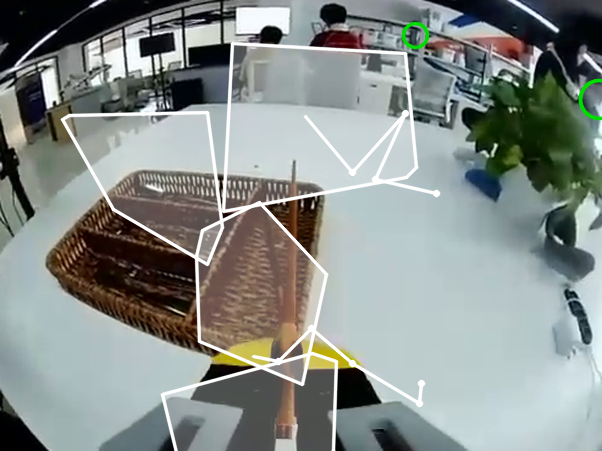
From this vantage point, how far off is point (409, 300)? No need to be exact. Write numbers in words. twenty-nine centimetres
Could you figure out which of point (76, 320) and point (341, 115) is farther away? point (341, 115)
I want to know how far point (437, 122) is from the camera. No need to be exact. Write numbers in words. two hundred thirty-six centimetres
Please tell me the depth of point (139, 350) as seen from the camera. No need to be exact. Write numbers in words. twenty-one centimetres
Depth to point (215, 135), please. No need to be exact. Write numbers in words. sixty-eight centimetres
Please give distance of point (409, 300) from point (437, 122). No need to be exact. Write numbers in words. two hundred seventy-six centimetres
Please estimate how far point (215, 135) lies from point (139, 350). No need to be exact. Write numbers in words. sixty-two centimetres
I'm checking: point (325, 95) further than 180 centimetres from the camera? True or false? false
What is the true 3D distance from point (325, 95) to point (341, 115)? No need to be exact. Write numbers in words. twenty-seven centimetres
